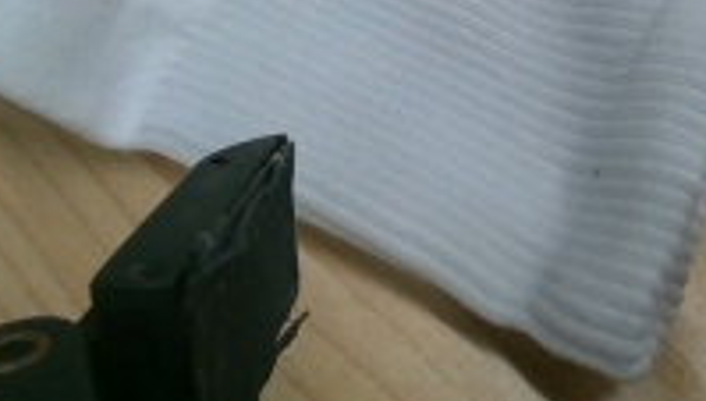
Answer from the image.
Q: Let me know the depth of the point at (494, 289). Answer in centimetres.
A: 12.5
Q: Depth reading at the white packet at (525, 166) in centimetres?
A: Not in the image.
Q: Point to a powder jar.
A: Not in frame.
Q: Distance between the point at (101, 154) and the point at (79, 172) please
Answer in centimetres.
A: 0.5
